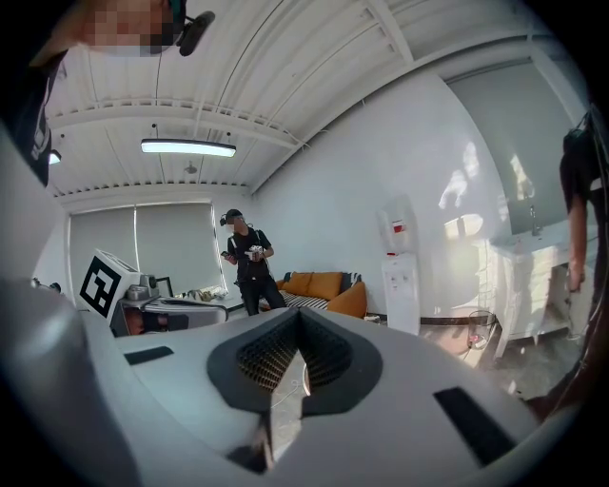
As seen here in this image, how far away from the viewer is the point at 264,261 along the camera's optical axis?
1702mm

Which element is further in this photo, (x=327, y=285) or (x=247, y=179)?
(x=247, y=179)

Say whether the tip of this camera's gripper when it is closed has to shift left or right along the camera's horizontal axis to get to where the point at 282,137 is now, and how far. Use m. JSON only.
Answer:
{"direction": "left", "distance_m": 0.330}

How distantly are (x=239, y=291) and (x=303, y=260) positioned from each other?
1772 mm

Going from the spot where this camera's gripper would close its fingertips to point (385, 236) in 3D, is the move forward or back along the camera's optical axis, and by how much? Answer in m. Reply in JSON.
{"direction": "forward", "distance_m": 1.160}

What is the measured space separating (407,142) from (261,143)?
6.935ft

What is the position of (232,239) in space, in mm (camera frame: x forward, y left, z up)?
(1576, 832, -2)

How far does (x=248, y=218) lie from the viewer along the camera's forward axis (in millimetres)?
3502

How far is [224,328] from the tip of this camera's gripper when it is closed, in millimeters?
55

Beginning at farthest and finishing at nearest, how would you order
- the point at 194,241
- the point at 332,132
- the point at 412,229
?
1. the point at 194,241
2. the point at 332,132
3. the point at 412,229

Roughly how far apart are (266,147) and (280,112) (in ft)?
2.50

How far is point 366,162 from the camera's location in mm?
1525

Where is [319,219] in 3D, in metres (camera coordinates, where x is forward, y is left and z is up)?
(2.166, -0.234, 0.303)

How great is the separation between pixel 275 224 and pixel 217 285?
1899mm

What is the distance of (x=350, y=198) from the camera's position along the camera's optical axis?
1.75 m

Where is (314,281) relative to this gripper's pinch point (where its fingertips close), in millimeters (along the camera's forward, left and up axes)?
(1975, -165, -573)

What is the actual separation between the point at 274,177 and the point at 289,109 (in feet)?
4.90

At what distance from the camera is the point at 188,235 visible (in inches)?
102.95

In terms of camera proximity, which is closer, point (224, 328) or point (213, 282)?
point (224, 328)

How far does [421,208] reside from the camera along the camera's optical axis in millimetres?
1184

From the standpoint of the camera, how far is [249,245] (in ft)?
5.32

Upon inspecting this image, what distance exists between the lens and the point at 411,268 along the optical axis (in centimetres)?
106.0

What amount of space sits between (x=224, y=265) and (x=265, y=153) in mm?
2506

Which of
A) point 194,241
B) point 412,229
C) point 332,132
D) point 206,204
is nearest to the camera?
point 412,229

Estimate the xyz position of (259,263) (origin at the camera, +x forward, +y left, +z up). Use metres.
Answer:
(1.634, 0.525, -0.294)

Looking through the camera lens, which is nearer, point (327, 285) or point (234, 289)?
point (327, 285)

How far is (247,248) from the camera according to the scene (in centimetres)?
160.3
